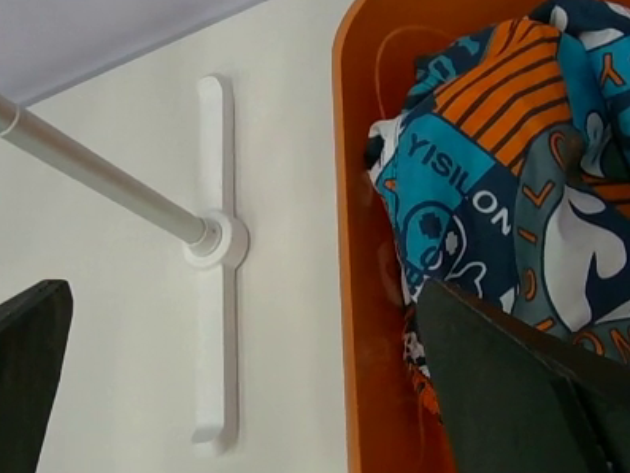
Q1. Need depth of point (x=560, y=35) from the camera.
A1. 349 mm.

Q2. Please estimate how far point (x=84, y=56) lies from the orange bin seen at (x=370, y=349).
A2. 600 mm.

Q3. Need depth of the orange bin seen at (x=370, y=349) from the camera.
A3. 341 mm.

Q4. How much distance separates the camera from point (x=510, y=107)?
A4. 317 mm.

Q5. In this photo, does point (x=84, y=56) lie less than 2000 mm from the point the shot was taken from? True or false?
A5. True.

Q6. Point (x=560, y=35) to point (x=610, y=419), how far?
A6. 317 mm.

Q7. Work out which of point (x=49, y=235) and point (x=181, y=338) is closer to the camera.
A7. Point (x=181, y=338).

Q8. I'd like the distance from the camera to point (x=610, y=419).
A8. 77 mm.

